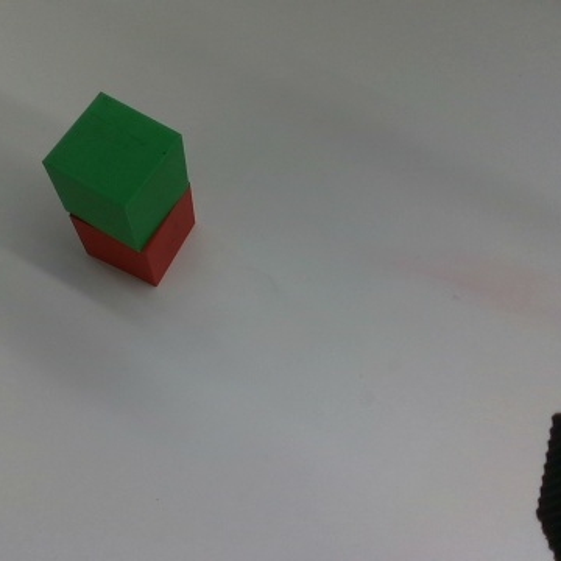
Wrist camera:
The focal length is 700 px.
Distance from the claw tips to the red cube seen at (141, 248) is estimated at 27.2 cm.
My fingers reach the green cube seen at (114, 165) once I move 6.4 cm to the left, 0.4 cm up and 23.6 cm forward.
